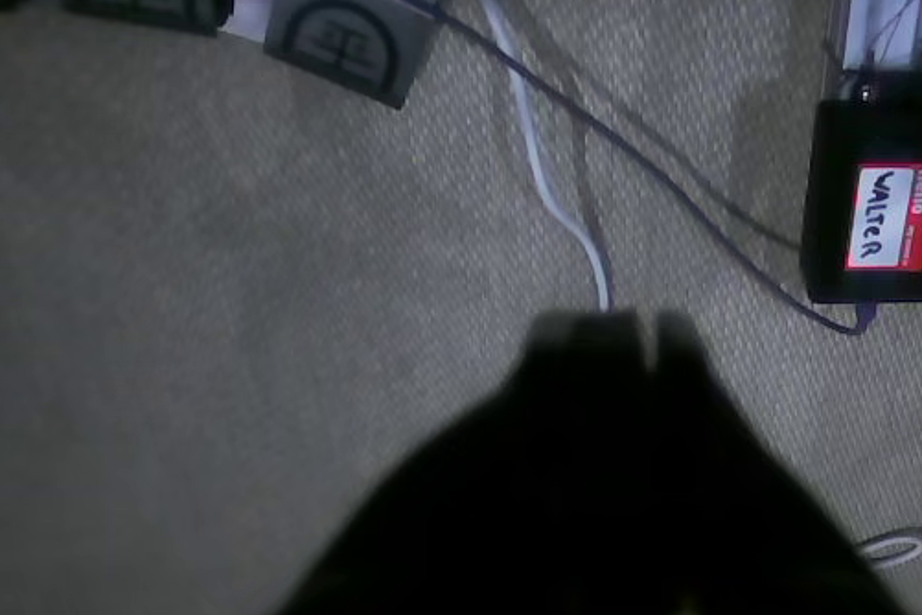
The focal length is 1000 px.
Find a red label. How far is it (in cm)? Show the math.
Location: (895, 212)
Edge pixels: (885, 271), (899, 161)
Apparent size = sqrt((899 - 885)^2 + (271 - 161)^2) = 111 px
Real size ≈ 6.7 cm
Distance = focal length * real size / apparent size = 1000 * 6.7 / 111 = 60.4 cm
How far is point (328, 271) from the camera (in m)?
0.746
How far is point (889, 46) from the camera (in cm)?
59.5
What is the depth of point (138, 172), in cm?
70.3
